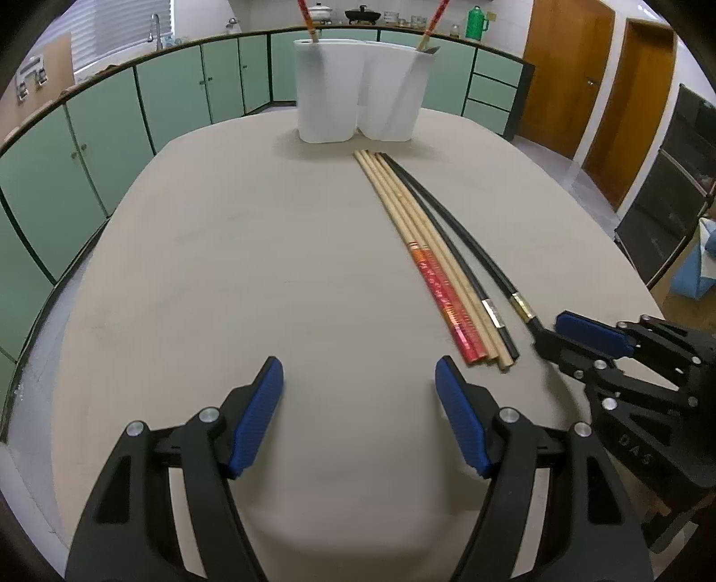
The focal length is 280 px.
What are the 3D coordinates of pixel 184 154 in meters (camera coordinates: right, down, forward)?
(-0.226, -0.180, 0.268)

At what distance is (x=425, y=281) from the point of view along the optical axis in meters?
0.162

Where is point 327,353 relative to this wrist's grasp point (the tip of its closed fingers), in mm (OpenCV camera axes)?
(-16, -6, 0)

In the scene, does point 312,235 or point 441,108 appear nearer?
point 312,235

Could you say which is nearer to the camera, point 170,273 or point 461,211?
point 170,273

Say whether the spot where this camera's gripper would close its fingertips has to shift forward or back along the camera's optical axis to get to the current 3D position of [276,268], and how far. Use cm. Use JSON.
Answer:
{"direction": "forward", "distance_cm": 3.1}

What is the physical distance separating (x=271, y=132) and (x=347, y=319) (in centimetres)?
28.7

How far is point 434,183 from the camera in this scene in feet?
0.769

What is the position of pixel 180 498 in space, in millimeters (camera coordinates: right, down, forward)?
(-82, 93, 78)

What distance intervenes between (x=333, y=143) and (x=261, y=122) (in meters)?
0.139

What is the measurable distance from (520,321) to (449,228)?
8.7 cm

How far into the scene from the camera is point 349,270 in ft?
0.536

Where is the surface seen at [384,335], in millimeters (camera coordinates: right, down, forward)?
(12, 21, 139)

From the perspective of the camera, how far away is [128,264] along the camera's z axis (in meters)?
0.158

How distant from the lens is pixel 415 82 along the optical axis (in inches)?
8.87

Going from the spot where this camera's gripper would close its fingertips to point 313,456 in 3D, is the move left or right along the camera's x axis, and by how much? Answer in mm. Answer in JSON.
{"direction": "left", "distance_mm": 19}

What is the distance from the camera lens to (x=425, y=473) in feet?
0.321

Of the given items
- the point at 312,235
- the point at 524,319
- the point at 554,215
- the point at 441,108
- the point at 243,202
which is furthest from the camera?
the point at 441,108

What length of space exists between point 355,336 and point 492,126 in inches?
91.39

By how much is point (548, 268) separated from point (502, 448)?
0.172m

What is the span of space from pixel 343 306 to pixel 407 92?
248 millimetres

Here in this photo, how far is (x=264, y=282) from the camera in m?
0.154

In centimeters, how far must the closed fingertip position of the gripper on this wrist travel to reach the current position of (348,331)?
1.9

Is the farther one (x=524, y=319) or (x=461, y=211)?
(x=461, y=211)

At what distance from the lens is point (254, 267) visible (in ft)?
0.527

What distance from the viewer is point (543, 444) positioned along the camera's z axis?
2.46 inches

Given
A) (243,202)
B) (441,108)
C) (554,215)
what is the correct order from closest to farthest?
(243,202) < (554,215) < (441,108)
